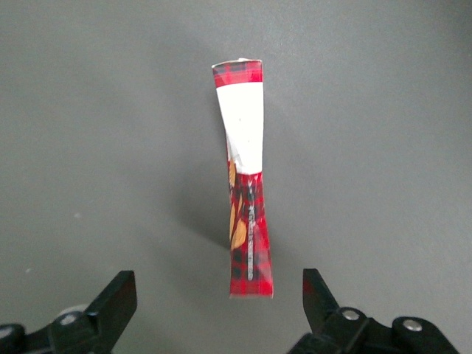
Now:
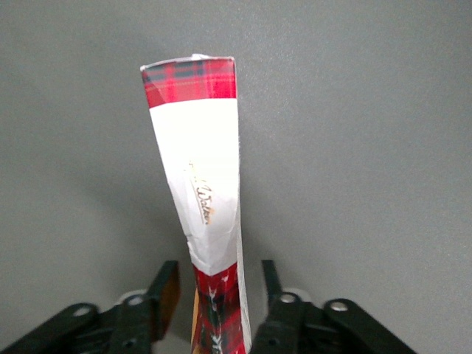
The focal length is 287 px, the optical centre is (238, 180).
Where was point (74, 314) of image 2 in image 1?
on the gripper
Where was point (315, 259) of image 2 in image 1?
[311, 191]
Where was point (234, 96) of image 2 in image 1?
[261, 80]
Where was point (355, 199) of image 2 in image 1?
[339, 150]
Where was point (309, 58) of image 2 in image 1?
[308, 53]
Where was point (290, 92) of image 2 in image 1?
[295, 76]
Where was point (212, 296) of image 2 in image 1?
[249, 186]
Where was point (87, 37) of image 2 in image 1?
[159, 40]
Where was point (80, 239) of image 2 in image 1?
[153, 177]
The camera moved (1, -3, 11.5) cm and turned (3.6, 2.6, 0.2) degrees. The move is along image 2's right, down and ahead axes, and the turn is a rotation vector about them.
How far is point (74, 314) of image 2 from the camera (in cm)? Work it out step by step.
Same point in image 1: it moves with the camera, so can't triangulate
Depth by eye ≈ 10.3 cm
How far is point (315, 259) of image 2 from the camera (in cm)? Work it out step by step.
Same point in image 1: (311, 191)
Lens distortion: small
Corrected for the turn = (311, 191) rotated by (-3.6, -2.6, -0.2) degrees = (298, 209)
Parallax in y = 209 - 259 = -50 px
Pixels from centre = 209 - 180 = 29 px
Depth = (focal length × move down - pixels from centre × move ahead) / parallax = (287 × (-3) - 29 × 11.5) / (-50) = (-861 - 333.5) / (-50) = -1194.5 / (-50) = 23.9 cm
